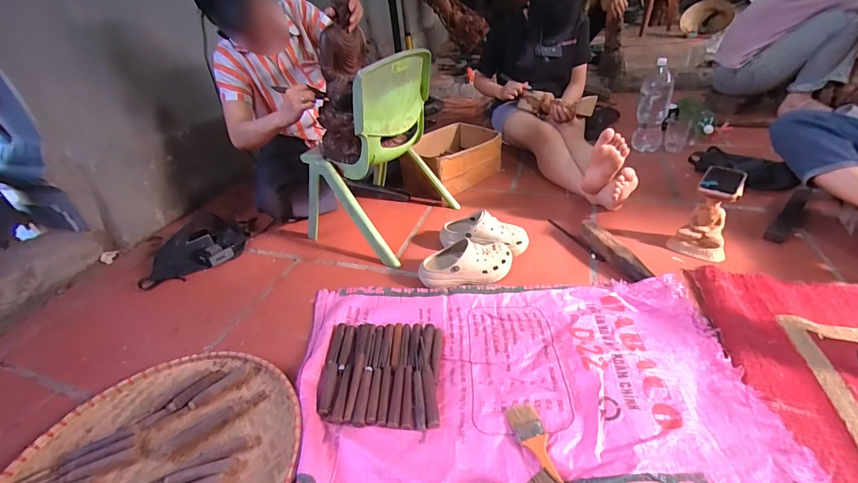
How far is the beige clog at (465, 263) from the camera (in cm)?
94.3
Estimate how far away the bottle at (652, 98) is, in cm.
142.3
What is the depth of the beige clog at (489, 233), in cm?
103.1
